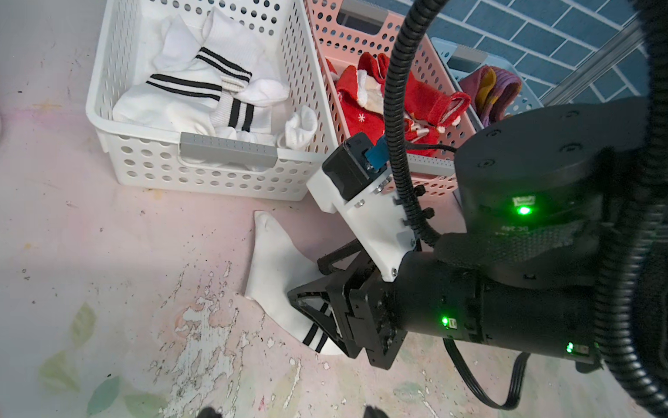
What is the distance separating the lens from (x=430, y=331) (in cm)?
17.8

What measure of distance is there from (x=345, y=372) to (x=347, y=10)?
0.488 metres

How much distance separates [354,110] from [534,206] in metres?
0.313

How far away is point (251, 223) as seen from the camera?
30.6 centimetres

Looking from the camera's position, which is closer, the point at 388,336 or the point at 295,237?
the point at 388,336

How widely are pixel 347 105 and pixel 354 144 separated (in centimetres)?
23.2

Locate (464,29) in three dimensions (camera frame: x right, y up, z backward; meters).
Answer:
(0.242, 0.316, -0.644)

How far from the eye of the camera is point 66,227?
222 mm

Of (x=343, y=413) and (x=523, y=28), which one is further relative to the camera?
(x=523, y=28)

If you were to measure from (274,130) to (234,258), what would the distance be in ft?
0.592

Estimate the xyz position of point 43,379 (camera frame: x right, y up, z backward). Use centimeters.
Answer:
(-20.4, -11.1, -16.7)

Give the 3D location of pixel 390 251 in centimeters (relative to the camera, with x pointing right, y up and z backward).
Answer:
(3.4, -2.7, -19.2)

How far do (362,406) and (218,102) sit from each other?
0.359m

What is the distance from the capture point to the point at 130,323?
8.20 inches

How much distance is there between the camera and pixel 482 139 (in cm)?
14.9

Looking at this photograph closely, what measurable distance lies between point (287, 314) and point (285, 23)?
0.394 metres

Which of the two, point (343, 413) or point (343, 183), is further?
point (343, 413)

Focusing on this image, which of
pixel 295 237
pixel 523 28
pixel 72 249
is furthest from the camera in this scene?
pixel 523 28

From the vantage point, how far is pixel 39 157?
24.1cm

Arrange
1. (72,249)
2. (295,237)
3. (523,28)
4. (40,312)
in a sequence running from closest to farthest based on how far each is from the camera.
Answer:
(40,312) → (72,249) → (295,237) → (523,28)

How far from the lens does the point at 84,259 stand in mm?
216

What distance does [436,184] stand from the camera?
1.368 ft

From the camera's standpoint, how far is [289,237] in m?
0.318
